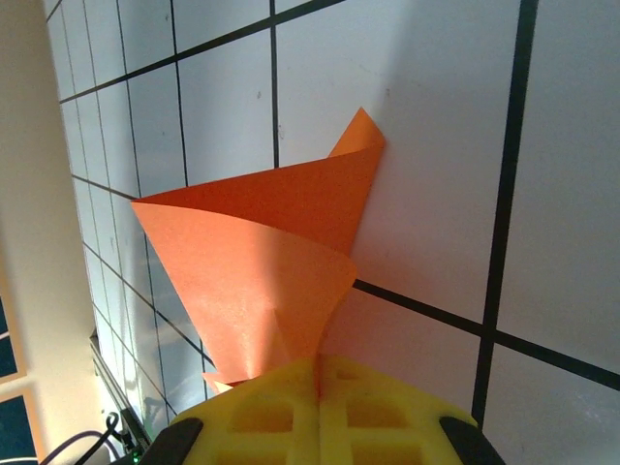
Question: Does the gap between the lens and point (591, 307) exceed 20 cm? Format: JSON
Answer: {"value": false}

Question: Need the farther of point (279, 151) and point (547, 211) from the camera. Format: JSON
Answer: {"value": "point (279, 151)"}

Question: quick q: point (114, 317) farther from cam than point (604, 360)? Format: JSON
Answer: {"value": true}

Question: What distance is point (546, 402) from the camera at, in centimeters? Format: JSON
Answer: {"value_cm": 9.9}

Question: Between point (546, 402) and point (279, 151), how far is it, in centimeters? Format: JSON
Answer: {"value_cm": 13.0}

